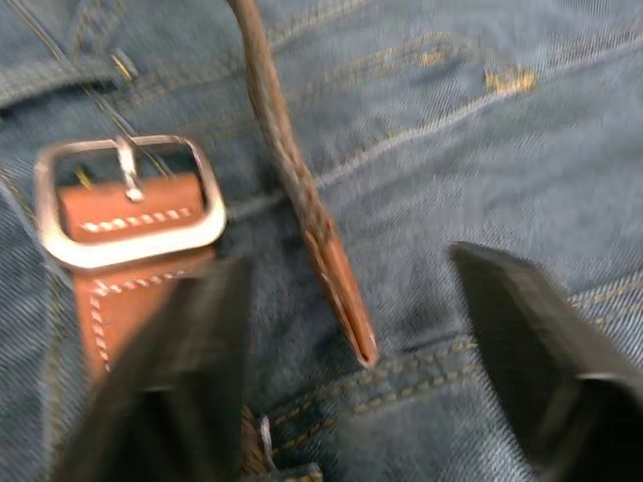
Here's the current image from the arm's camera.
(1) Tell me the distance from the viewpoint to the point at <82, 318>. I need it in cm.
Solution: about 9 centimetres
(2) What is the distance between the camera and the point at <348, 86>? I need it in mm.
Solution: about 158 millimetres
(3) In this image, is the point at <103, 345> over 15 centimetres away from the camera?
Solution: no
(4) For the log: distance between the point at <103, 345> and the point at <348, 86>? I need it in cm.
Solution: about 13 centimetres
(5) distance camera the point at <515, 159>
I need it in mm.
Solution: about 143 millimetres
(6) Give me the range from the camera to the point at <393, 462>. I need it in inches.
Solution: about 4 inches
